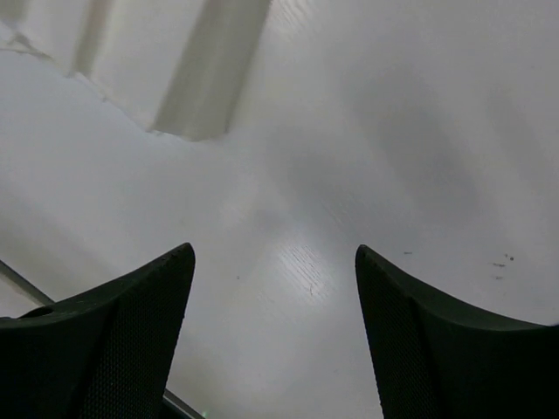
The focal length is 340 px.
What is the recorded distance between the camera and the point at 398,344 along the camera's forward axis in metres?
0.09

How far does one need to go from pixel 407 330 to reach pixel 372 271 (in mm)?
34

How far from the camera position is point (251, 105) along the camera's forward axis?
0.26m

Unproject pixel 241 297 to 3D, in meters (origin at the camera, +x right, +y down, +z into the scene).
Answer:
(-0.047, 0.092, 0.350)

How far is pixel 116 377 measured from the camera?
0.268 feet

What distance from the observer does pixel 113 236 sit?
1.090 feet

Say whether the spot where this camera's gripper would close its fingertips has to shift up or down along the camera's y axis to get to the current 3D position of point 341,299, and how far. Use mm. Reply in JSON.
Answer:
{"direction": "down", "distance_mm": 72}

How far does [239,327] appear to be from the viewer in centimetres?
36.9

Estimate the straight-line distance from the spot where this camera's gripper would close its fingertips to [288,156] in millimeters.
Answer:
141

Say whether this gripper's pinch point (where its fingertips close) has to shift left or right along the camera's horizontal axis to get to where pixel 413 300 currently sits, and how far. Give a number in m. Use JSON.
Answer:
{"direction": "right", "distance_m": 0.037}

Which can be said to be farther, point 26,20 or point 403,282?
point 26,20

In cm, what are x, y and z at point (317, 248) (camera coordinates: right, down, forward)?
(2.7, 3.8, 31.4)

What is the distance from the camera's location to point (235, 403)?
1.412ft

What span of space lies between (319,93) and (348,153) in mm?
51

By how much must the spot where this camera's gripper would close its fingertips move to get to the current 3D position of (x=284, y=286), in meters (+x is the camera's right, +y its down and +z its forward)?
(0.003, 0.059, 0.188)

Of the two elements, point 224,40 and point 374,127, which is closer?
point 224,40

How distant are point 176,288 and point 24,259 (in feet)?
1.09

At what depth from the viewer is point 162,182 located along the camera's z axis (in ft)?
0.98

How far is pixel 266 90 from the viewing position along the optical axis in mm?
254

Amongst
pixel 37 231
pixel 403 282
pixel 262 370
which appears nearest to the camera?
pixel 403 282

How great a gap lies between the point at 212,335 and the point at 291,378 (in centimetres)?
10.6

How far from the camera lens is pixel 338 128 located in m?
0.26

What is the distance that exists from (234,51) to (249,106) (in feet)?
0.13

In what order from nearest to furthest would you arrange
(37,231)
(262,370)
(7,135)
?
(7,135) → (37,231) → (262,370)

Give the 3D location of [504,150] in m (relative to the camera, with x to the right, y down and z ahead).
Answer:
(0.164, -0.043, 0.257)

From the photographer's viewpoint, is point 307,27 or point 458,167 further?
point 458,167

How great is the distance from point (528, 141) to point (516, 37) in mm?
76
